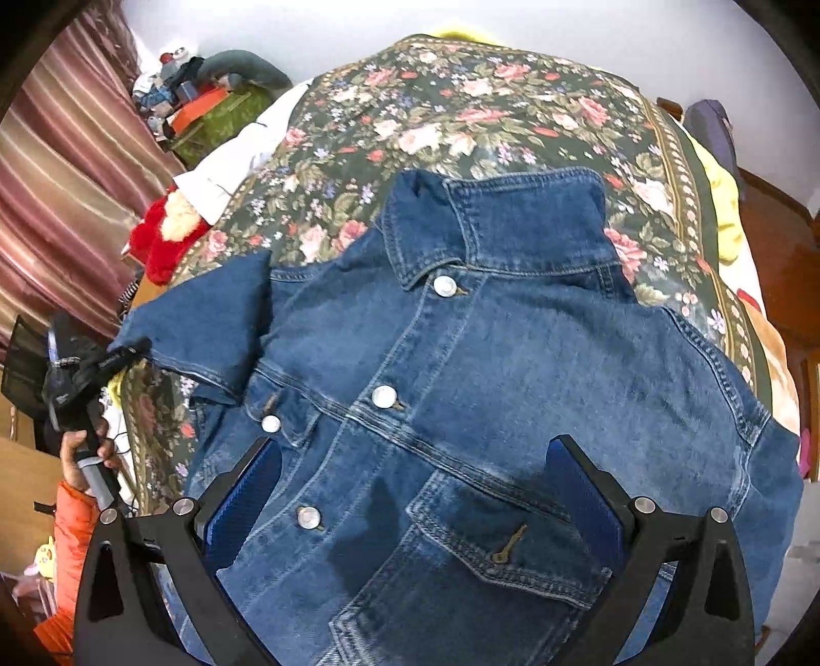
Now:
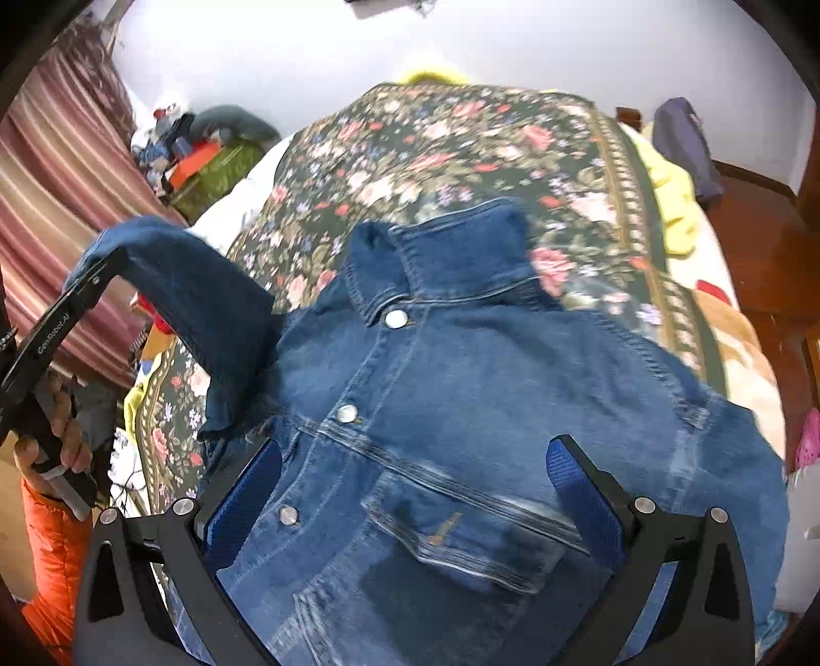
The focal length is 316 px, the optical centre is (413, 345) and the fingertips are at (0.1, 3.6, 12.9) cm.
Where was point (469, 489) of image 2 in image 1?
[538, 498]
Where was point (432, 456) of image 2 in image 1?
[493, 455]
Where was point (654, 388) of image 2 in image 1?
[721, 400]
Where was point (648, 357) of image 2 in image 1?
[718, 367]
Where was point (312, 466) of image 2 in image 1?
[337, 457]
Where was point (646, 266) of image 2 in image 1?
[709, 269]
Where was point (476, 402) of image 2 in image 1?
[544, 395]
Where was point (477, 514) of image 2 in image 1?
[548, 527]
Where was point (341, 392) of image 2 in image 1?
[376, 368]
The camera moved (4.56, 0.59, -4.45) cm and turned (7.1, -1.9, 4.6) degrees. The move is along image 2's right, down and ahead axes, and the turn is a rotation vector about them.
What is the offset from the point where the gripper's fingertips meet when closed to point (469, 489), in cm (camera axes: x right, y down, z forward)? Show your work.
Same point in image 1: (538, 498)
Lens distortion: too large to triangulate
Depth by eye ≈ 18.1 cm
Right of the camera ≈ 3.5 cm
Down from the camera ≈ 9.0 cm
Offset = (right, down, depth) - fingertips = (3.5, 9.0, 18.1) - (0.1, 3.6, 12.9) = (3.4, 5.4, 5.2) cm
Is that point where the fingertips would close? no
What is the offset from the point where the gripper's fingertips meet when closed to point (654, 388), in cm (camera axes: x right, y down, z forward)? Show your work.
Same point in image 1: (721, 400)
Lens distortion: too large to triangulate
Depth by eye ≈ 15.6 cm
Right of the camera ≈ 15.4 cm
Down from the camera ≈ 2.7 cm
Offset = (right, down, depth) - fingertips = (15.4, 2.7, 15.6) - (0.1, 3.6, 12.9) = (15.3, -0.9, 2.7) cm
Is that point where the fingertips would close? no
